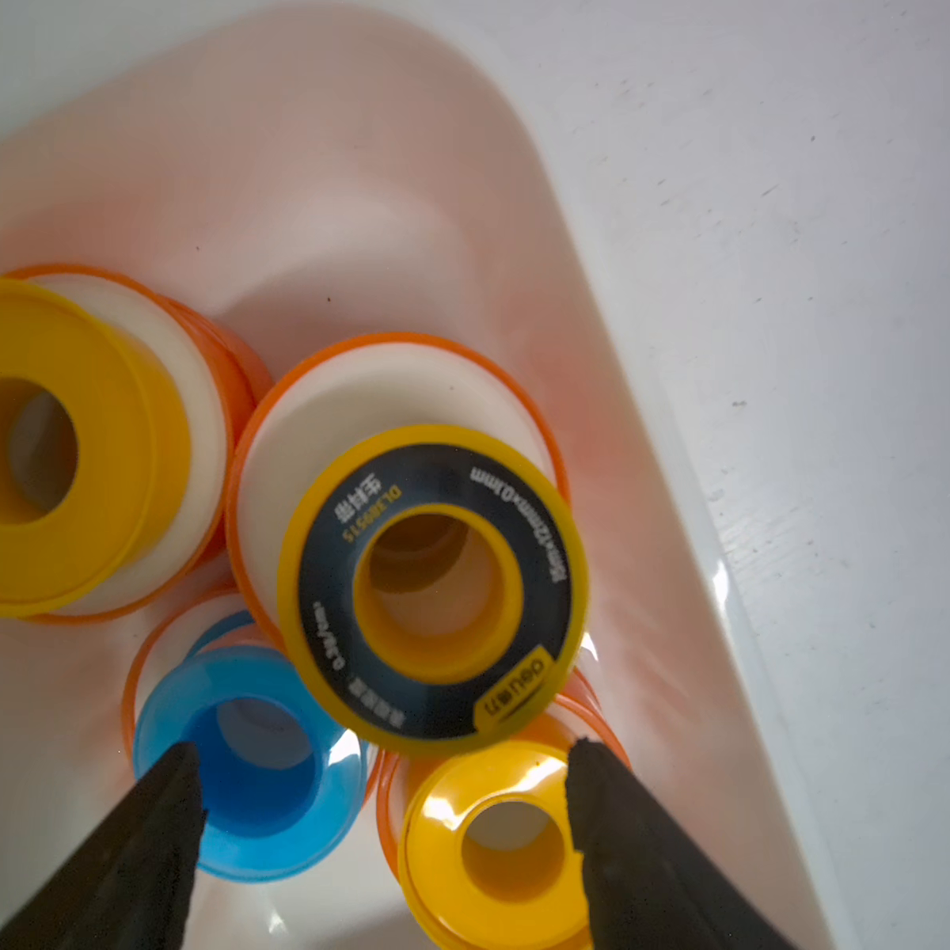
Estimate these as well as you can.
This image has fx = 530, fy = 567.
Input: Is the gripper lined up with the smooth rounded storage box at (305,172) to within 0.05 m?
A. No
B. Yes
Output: A
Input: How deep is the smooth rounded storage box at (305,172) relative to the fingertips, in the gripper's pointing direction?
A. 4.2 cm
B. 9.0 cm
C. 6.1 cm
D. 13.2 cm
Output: B
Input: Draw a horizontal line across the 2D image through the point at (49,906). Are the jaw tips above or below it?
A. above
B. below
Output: A
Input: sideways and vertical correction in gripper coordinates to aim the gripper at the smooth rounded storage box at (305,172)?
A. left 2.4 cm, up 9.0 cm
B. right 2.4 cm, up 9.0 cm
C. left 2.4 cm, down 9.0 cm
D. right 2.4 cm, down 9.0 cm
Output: A
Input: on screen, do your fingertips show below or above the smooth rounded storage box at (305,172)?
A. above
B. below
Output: B
